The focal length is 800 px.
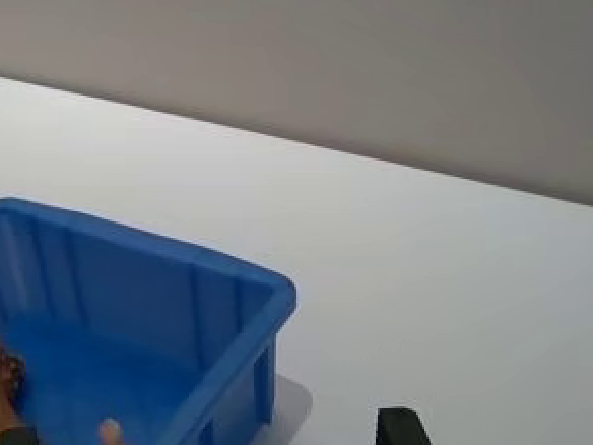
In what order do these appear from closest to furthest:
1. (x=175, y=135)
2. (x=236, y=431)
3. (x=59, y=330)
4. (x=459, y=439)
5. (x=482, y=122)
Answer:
(x=236, y=431) → (x=459, y=439) → (x=59, y=330) → (x=482, y=122) → (x=175, y=135)

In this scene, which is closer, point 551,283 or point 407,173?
point 551,283

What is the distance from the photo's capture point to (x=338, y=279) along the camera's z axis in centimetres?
46.4

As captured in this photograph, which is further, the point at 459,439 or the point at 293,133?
the point at 293,133

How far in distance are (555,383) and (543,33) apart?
0.208 metres

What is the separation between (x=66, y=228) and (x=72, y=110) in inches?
10.99

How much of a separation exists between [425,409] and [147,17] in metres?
0.371

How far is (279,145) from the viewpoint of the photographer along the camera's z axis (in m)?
0.585

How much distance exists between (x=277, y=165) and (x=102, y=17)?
19.4 cm

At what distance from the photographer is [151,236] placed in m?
0.377

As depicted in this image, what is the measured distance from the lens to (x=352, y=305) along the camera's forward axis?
446 mm

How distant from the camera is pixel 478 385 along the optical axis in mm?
399

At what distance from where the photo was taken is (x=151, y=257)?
1.211ft

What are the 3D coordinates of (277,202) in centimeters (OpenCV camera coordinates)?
(-1.4, -1.3, 52.8)

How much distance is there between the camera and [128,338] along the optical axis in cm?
40.8

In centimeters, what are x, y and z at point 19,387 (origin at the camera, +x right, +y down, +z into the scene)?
(-13.6, 8.1, 37.7)

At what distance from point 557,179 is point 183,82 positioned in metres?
0.279

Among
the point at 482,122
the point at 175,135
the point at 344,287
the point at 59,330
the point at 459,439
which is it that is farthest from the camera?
the point at 175,135

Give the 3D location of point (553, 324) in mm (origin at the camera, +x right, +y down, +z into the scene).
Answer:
(131, 53, 434)

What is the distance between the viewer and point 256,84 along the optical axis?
594mm

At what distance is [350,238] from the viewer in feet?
1.630

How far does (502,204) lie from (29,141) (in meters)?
0.346

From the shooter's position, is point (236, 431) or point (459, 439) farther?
point (459, 439)
